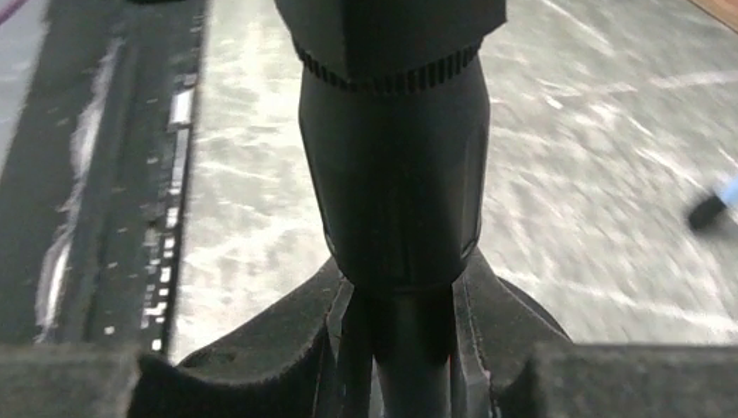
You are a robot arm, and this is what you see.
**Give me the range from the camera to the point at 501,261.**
36.7 centimeters, roughly.

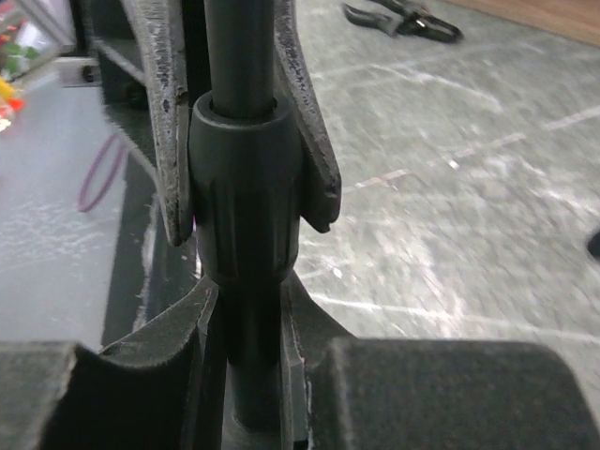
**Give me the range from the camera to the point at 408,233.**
35.5 centimeters, roughly.

